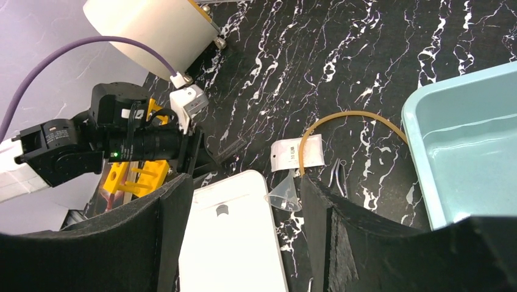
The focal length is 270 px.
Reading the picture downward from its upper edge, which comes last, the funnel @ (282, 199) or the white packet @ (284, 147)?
the funnel
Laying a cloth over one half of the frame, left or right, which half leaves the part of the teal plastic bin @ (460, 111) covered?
right
